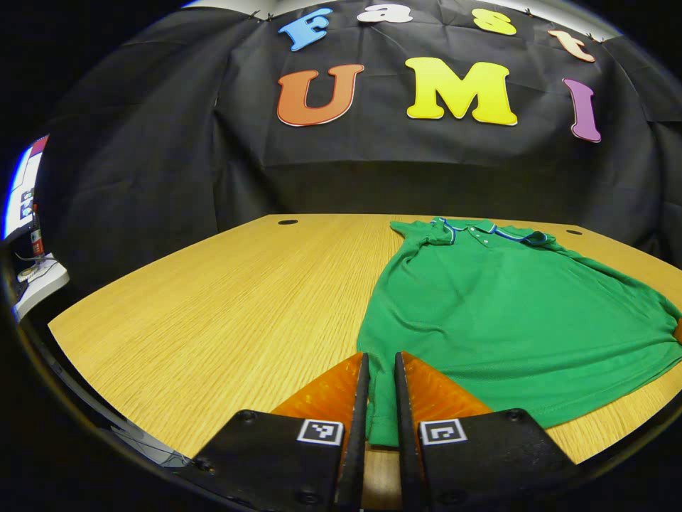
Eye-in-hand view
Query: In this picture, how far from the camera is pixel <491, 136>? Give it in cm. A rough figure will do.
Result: 47 centimetres
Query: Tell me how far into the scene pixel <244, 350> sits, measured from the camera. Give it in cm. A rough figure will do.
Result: 16 centimetres
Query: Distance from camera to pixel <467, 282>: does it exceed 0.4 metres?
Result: no
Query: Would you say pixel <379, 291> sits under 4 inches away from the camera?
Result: no
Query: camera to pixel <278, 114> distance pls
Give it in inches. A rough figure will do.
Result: 24 inches
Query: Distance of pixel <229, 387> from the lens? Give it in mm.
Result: 125 millimetres
